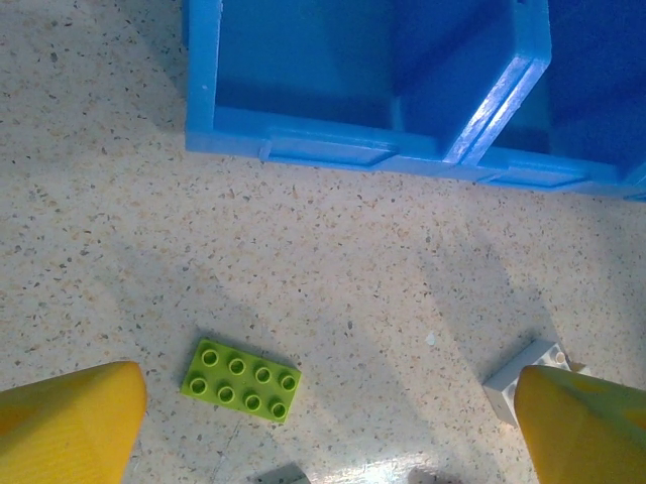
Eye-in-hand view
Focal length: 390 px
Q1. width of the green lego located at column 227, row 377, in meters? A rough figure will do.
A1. Approximately 0.03 m.

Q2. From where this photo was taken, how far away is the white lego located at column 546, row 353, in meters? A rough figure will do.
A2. Approximately 0.29 m.

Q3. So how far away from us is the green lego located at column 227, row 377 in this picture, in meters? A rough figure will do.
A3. Approximately 0.22 m.

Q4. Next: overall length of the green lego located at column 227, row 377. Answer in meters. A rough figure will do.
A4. Approximately 0.06 m.

